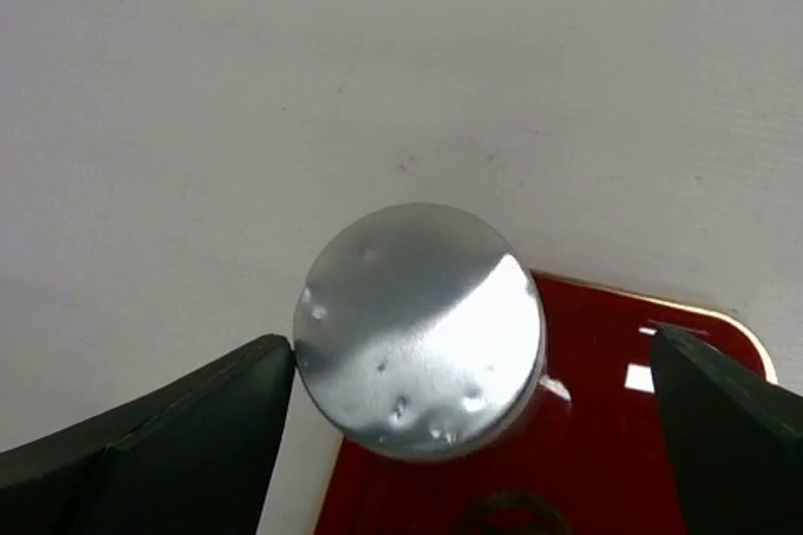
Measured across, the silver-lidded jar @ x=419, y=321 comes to 5.8 cm.
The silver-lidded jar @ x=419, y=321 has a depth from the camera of 14.9 cm.
